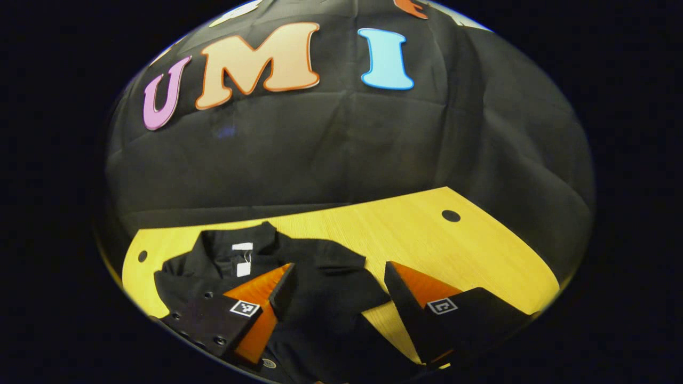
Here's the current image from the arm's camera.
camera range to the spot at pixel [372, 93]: 0.360 m
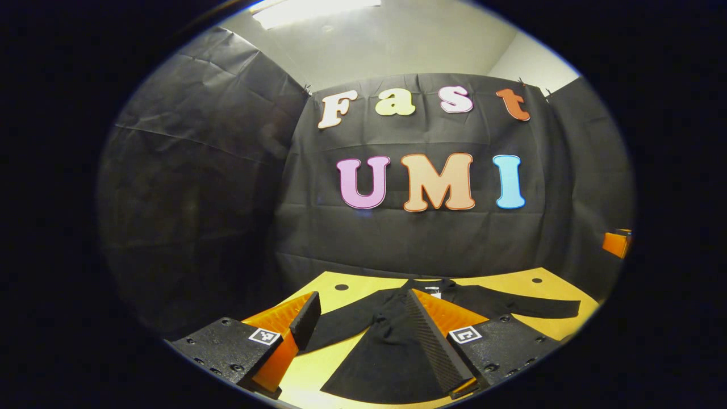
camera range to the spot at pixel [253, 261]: 0.777 m
